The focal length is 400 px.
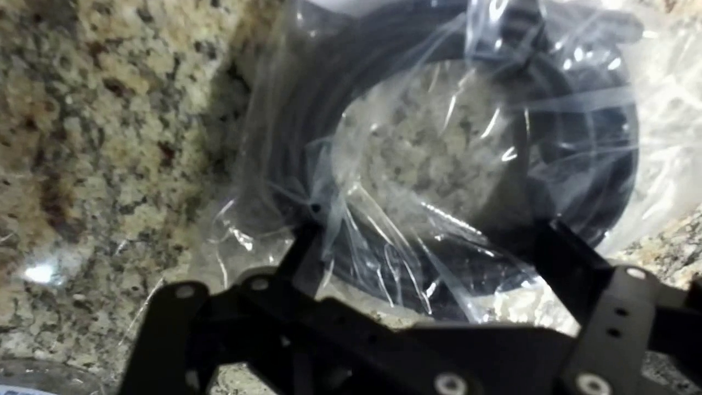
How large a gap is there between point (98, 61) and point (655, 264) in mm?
259

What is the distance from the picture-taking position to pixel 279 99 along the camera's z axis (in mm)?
149

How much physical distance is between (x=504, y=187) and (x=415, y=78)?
6.1 centimetres

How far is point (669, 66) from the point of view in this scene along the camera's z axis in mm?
152

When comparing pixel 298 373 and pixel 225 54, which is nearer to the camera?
pixel 298 373

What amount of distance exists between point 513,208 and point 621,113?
0.052m

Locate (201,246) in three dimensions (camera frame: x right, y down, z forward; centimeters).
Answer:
(-6.7, 2.1, 17.7)

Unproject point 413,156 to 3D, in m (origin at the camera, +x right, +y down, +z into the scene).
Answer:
(0.024, -0.017, 0.162)

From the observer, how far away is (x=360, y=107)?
0.489 ft

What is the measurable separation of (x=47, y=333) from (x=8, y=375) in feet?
0.084

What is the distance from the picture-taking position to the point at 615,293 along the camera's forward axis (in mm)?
102

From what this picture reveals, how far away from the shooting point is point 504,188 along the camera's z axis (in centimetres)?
16.8

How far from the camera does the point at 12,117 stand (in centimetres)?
14.5

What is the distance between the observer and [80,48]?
13.6cm

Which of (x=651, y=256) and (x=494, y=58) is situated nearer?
(x=494, y=58)

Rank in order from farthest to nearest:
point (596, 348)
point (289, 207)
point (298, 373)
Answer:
point (289, 207), point (298, 373), point (596, 348)

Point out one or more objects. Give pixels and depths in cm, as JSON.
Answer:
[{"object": "speckled table", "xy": [110, 165], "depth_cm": 15.6}]

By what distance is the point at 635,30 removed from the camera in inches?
5.66
